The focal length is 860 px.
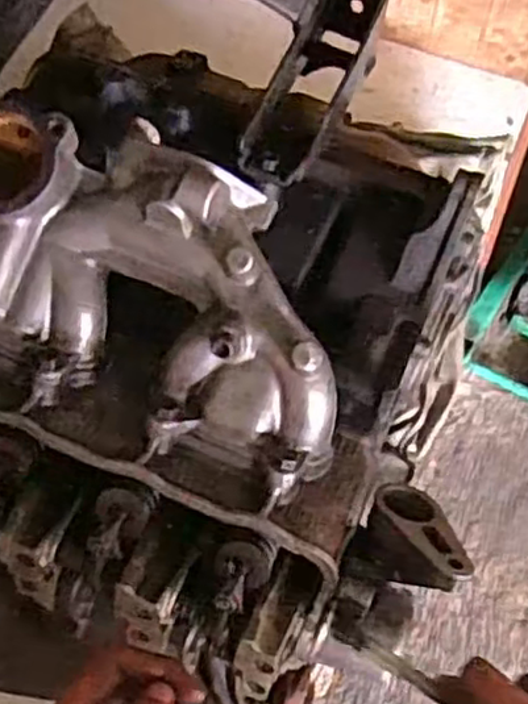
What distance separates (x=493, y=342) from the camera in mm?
1484

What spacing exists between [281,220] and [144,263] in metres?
0.16

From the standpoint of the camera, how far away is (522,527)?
1.41 m

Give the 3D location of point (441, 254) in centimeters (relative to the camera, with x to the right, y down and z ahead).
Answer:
(12.2, -6.6, 58.9)

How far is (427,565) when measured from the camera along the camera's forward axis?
0.45 m

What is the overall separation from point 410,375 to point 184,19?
1.967ft

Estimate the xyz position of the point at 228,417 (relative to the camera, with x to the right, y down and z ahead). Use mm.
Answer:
(-19, 36, 464)

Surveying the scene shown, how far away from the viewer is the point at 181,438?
0.47 m

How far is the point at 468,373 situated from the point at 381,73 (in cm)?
65.1

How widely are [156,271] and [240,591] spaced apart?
18.0 cm

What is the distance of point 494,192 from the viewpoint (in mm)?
858

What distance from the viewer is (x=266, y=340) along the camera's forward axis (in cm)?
45.8

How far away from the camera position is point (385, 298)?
585 millimetres

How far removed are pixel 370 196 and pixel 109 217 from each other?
230 millimetres

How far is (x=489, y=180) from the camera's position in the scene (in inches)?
33.89

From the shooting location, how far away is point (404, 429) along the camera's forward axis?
75.5cm

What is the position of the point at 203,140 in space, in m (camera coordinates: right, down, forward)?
(-0.045, -0.158, 0.658)
